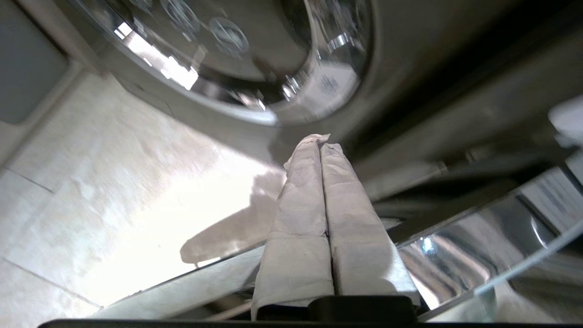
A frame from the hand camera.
> Pixel column 120, row 262 — depth?
A: 30.0 cm B: 42.4 cm C: 59.8 cm D: 84.4 cm
D
> closer to camera: pixel column 86, row 137 or pixel column 58, row 42?
A: pixel column 86, row 137 B: pixel column 58, row 42
B
> Guess how far pixel column 191, row 209 is from the lens.
A: 133.5 cm B: 89.3 cm C: 59.7 cm
B
